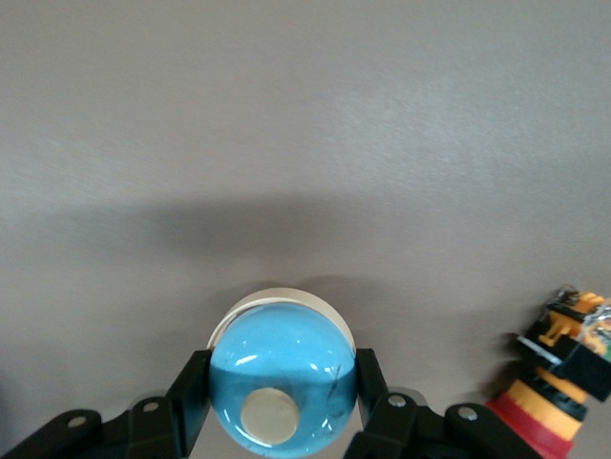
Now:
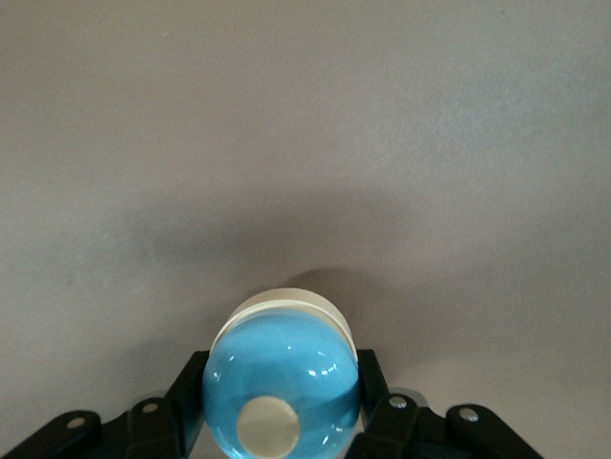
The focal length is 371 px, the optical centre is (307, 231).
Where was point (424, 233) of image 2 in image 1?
[141, 99]
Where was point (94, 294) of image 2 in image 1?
out of view
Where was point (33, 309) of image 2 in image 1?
out of view
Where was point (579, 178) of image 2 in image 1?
[282, 77]
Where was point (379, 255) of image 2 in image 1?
[100, 111]
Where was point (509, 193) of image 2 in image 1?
[220, 78]
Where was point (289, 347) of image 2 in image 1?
moved
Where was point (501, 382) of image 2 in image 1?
[190, 252]
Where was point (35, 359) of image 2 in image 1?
out of view
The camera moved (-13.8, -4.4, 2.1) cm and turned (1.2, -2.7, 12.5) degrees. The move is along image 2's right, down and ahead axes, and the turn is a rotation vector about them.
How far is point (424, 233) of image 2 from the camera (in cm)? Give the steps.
Same point in image 1: (141, 99)
Lens distortion: small
Corrected for the turn = (141, 99) rotated by (-1.2, 2.7, -12.5) degrees = (139, 146)
Disparity in x = 139 - 424 = -285 px
Pixels from centre = 139 - 307 = -168 px
Depth = (focal length × move right - pixels from centre × move ahead) / disparity = (371 × (-13.8) - (-168) × 2.1) / (-285) = (-5119.8 - (-352.8)) / (-285) = -4767 / (-285) = 16.7 cm
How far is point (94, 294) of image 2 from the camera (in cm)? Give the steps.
Same point in image 1: out of view, so can't triangulate
Depth ≈ 18.3 cm
